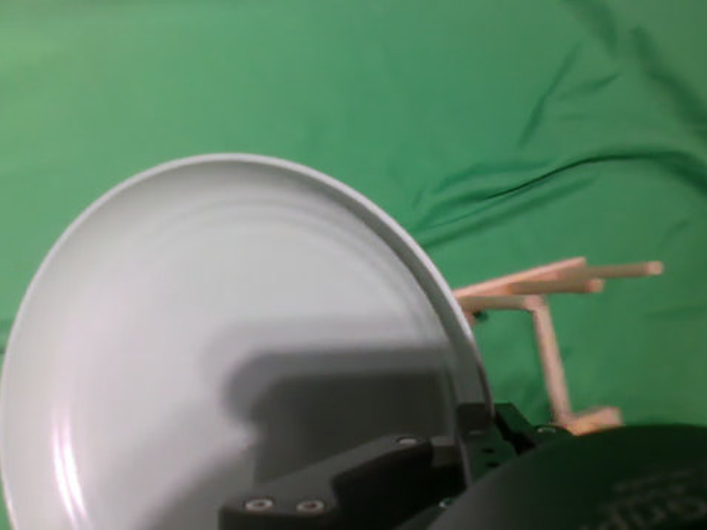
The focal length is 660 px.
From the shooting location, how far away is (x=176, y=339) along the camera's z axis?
0.687 feet

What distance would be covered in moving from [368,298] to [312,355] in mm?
25

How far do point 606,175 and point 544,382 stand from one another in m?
0.167

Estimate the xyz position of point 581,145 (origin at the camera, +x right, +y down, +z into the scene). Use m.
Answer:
(0.173, -0.091, 0.503)

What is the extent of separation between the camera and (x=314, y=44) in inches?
17.82

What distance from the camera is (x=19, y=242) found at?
0.394 meters

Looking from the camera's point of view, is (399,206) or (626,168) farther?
(626,168)

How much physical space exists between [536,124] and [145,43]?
27.9 cm

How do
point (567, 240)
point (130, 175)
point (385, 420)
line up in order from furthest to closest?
point (567, 240)
point (130, 175)
point (385, 420)

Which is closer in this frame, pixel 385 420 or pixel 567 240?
pixel 385 420

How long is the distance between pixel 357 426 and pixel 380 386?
0.014m

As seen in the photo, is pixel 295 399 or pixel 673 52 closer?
pixel 295 399

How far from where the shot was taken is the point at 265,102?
1.447 ft

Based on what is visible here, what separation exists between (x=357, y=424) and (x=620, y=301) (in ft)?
1.235

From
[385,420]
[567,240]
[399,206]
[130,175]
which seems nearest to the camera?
[385,420]

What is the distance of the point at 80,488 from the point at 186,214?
93 millimetres

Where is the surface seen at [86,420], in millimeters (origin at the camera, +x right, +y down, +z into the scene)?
(-84, 49, 214)

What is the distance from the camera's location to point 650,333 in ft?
1.713

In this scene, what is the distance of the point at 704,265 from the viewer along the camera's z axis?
21.28 inches

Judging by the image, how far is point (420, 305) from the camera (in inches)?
7.61

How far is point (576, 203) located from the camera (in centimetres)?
50.6

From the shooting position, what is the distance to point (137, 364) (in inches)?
8.33

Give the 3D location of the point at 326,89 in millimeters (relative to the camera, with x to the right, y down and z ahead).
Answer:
(-18, -119, 454)
